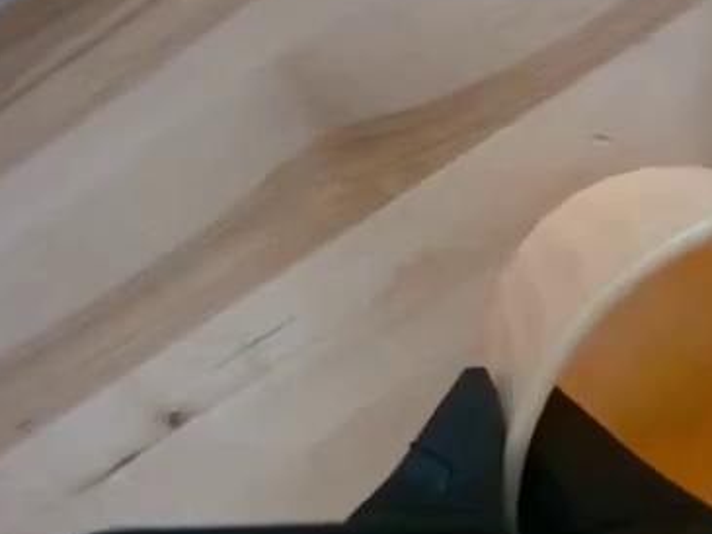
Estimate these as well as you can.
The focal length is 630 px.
Depth to the point at [90, 96], please. Answer: Around 16.9 cm
Is the point at [277, 275] more remote from the camera than the point at [500, 392]? Answer: Yes
Please estimate how far the point at [75, 441] lies from the point at [424, 462]. Answer: Around 14.8 cm
